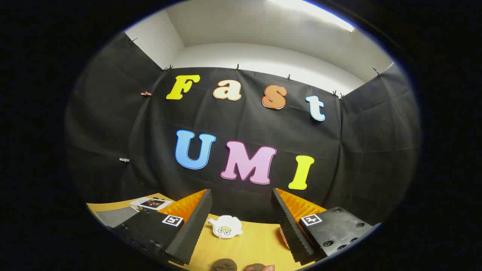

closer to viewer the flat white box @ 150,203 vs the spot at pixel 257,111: flat white box @ 150,203
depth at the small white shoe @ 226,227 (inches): 18.2
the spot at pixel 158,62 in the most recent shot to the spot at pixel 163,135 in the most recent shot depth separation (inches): 6.0
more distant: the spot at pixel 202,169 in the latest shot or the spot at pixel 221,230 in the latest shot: spot at pixel 202,169 in the latest shot
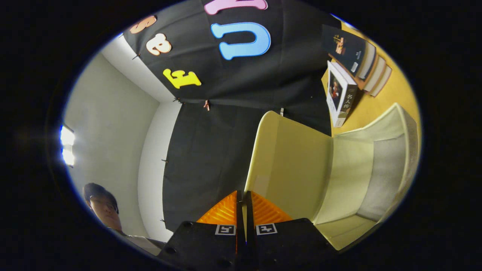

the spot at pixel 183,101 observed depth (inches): 53.7
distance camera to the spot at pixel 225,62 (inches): 26.0
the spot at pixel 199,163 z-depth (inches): 40.3
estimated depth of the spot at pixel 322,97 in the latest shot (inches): 28.4
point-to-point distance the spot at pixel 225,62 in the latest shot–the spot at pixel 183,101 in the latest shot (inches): 37.8
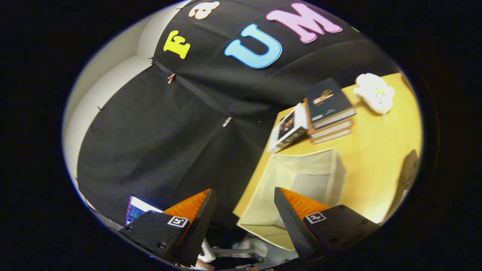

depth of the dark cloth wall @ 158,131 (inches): 30.2
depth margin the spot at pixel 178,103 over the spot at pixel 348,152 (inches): 23.8
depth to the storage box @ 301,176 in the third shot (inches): 14.2
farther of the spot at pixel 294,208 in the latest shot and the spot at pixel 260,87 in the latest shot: spot at pixel 260,87 in the latest shot
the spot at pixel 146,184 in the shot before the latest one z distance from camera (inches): 56.5
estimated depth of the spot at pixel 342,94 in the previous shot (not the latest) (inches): 10.7
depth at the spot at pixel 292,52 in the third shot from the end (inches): 47.4
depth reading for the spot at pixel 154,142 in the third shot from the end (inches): 34.1
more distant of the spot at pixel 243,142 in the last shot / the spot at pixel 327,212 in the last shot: spot at pixel 243,142 in the last shot
